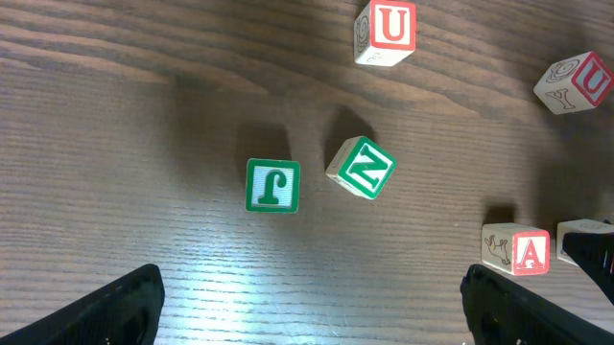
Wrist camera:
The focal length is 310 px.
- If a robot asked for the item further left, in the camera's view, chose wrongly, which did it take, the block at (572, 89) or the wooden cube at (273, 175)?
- the block
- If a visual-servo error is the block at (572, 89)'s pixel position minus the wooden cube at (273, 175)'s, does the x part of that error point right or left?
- right
